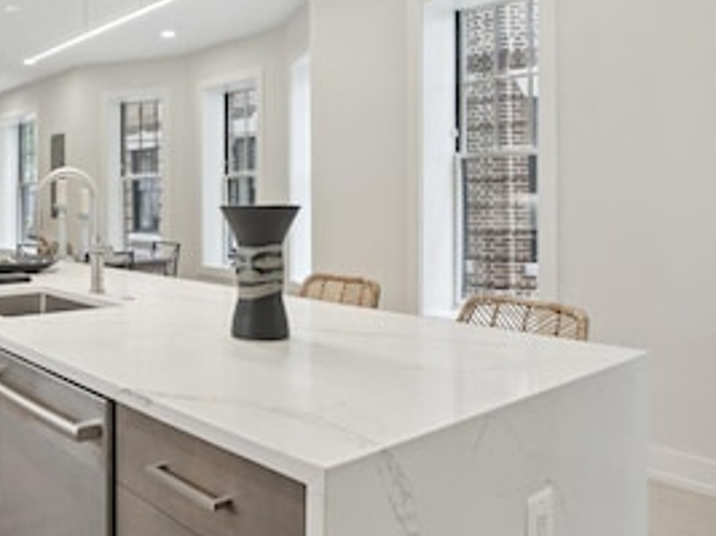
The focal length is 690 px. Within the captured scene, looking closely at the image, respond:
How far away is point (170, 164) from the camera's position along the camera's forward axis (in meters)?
6.87

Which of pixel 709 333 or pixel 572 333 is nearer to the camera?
pixel 572 333

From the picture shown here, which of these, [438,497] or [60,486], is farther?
[60,486]

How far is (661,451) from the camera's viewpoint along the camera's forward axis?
3541mm

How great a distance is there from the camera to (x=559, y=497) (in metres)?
1.33

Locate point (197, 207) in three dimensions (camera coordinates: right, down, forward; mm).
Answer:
(-1634, -604, 6749)

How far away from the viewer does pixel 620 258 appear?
11.5ft

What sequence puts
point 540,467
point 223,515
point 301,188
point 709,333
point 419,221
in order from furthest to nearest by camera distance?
point 301,188 → point 419,221 → point 709,333 → point 540,467 → point 223,515

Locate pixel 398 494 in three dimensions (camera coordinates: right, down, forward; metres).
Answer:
(0.04, 0.29, 0.99)

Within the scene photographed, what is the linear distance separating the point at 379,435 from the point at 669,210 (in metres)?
2.72

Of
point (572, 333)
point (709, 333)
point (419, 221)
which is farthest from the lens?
point (419, 221)

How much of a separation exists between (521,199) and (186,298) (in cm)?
225

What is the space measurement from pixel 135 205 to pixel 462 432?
674 centimetres

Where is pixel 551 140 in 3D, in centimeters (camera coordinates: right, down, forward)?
(86, -63, 363)

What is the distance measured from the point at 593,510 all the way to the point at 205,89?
5.96m

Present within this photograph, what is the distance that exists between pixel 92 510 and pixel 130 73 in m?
6.58

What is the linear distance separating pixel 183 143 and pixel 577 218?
4.37 m

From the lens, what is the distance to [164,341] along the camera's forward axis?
154cm

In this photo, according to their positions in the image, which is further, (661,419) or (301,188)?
(301,188)

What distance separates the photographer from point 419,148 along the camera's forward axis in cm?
402

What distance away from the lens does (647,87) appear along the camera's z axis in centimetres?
337

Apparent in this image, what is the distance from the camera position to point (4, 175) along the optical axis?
9086 millimetres

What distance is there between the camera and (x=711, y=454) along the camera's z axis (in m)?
3.42
